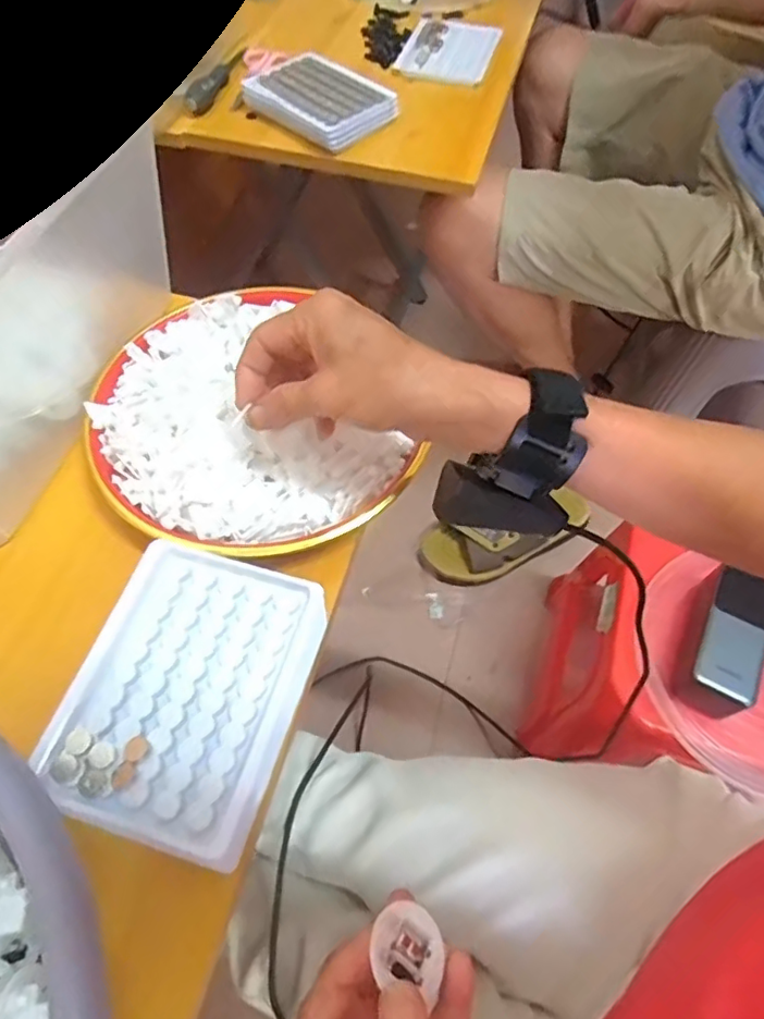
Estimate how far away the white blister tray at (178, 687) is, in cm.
30.0
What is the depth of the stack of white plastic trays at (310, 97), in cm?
61.9
